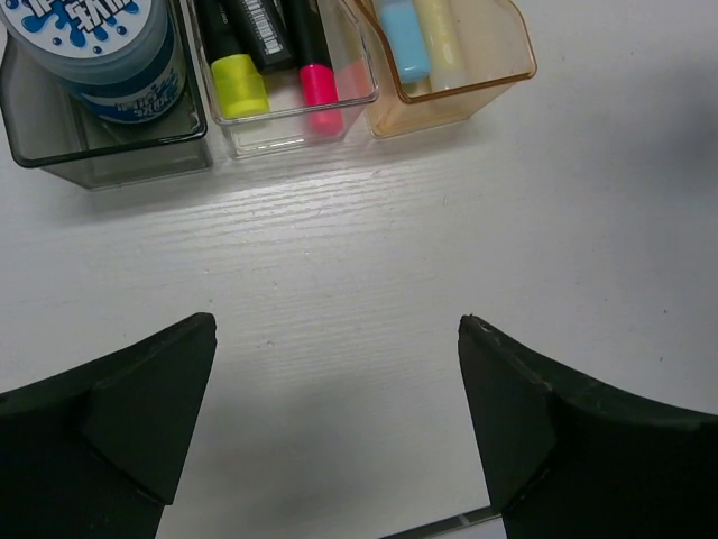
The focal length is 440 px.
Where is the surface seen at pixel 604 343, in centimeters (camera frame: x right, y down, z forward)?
(17.9, 4.9, 30.8)

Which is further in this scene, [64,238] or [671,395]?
[671,395]

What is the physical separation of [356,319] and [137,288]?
129 mm

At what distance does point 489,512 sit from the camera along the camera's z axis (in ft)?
0.94

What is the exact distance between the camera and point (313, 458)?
267 mm

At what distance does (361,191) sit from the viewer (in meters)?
0.28

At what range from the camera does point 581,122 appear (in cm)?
30.9

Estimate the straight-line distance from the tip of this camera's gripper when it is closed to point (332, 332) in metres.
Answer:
0.12

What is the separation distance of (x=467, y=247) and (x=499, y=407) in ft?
0.63

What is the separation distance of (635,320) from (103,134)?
0.37 metres

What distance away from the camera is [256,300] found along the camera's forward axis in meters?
0.26

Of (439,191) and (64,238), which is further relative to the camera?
(439,191)

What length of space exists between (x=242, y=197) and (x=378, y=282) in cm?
9.7

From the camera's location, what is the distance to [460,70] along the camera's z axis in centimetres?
27.9

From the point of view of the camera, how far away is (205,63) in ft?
0.80

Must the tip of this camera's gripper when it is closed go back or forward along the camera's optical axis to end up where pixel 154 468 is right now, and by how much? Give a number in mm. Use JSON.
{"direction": "back", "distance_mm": 43}

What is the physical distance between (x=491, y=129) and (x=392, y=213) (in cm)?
9.2

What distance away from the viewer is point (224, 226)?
0.26 meters

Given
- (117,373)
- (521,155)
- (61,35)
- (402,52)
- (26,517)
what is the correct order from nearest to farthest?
(26,517), (117,373), (61,35), (402,52), (521,155)

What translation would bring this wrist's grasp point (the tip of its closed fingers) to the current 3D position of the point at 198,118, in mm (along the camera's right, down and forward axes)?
(-64, -87, 49)

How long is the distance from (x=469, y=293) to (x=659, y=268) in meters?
0.15

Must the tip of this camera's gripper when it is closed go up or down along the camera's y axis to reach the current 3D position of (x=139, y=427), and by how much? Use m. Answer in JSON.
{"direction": "down", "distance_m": 0.018}

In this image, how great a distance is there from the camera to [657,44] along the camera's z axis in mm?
323

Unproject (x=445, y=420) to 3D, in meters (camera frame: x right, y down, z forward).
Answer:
(0.062, 0.095, 0.284)

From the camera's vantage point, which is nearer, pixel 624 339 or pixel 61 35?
pixel 61 35

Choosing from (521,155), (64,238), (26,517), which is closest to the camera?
(26,517)

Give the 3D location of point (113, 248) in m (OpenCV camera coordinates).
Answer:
(-0.134, -0.014, 0.247)
